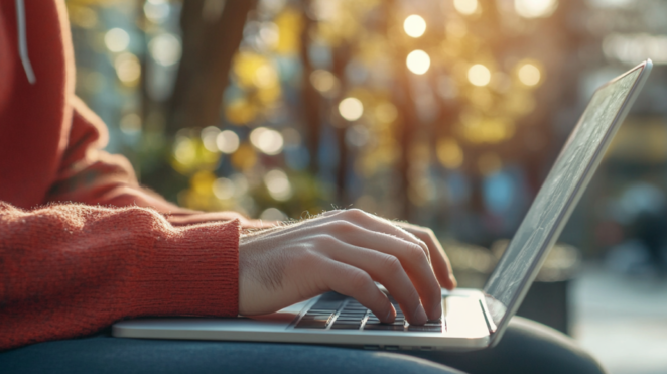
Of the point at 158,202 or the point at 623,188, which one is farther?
the point at 623,188

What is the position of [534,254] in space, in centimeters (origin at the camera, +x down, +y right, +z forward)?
(10, 28, 99)

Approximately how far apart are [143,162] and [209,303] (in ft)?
17.3

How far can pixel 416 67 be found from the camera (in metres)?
11.5

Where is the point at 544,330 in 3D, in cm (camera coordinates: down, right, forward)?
(30, 44, 146)

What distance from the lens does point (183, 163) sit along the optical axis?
18.9 feet

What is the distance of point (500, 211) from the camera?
107ft

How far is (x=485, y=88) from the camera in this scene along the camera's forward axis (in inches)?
519

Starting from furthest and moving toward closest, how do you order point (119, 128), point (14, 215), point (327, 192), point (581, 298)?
point (119, 128), point (581, 298), point (327, 192), point (14, 215)

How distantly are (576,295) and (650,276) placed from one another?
414cm

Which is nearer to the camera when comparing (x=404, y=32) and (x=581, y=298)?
(x=404, y=32)

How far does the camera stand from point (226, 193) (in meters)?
6.47

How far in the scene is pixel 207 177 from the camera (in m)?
5.92

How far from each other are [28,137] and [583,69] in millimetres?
22680

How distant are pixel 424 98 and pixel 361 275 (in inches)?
555

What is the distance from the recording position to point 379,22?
11900mm

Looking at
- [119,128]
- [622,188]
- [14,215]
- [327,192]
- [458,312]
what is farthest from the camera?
[622,188]

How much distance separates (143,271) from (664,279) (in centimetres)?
1781

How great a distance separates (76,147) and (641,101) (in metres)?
27.6

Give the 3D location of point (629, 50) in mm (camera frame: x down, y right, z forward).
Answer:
(-3822, 8305, 19597)

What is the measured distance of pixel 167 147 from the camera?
5.85 m

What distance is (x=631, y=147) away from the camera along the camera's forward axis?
2750cm

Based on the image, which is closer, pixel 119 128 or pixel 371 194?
pixel 119 128
